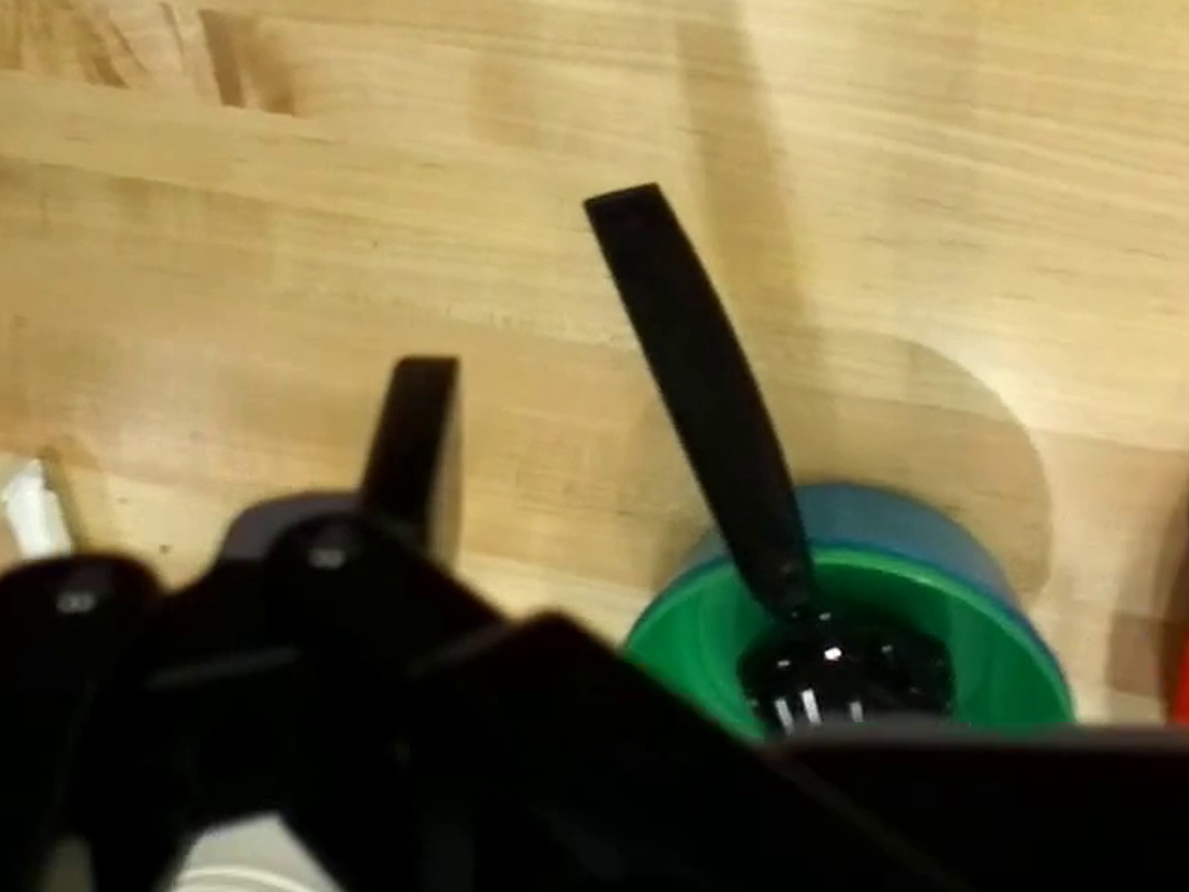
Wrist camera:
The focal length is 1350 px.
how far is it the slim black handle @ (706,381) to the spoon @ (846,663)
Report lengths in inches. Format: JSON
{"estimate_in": 4.5}
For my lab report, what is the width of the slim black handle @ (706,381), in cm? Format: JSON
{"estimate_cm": 2.0}
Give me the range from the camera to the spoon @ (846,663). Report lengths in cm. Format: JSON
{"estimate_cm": 35.7}
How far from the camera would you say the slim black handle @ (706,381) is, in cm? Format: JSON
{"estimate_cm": 28.8}
